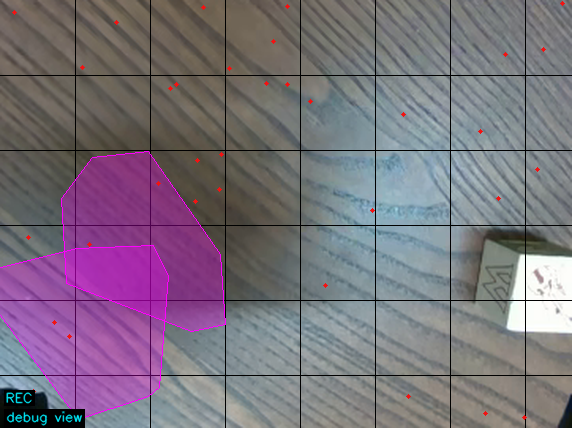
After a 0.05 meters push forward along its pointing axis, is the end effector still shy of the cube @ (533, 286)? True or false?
true
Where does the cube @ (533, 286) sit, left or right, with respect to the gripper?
right
